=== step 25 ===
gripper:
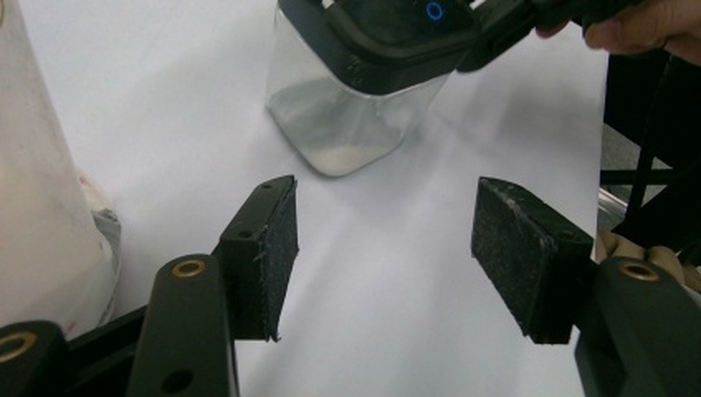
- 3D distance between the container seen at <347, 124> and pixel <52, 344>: 14.9 cm
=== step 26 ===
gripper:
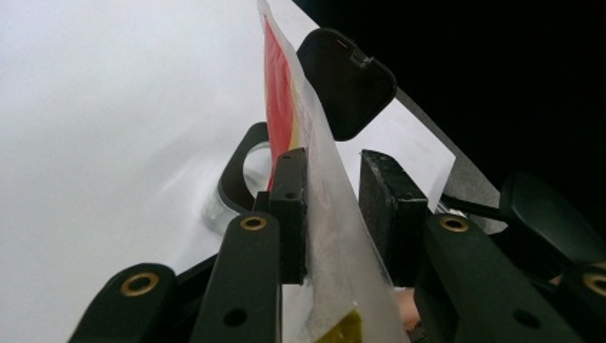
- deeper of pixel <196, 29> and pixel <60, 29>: Pixel <196, 29>
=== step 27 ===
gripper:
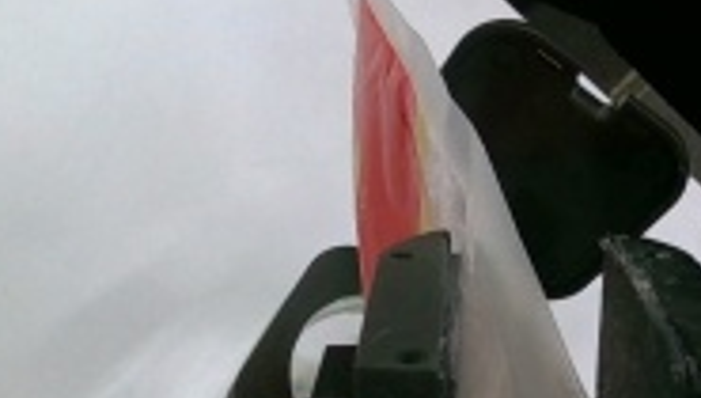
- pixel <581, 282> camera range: 24.1 cm
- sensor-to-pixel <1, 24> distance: 34.9 cm
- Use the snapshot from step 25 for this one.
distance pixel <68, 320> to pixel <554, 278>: 11.7 cm
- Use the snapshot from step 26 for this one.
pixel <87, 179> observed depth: 24.5 cm
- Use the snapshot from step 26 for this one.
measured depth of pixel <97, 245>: 23.1 cm
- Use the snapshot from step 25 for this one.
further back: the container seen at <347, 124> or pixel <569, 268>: The container seen at <347, 124>
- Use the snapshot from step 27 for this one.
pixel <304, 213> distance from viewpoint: 35.0 cm
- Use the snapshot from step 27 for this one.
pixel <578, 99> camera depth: 21.2 cm
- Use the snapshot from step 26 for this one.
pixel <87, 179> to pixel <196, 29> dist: 20.1 cm
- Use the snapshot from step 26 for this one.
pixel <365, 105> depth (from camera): 22.0 cm
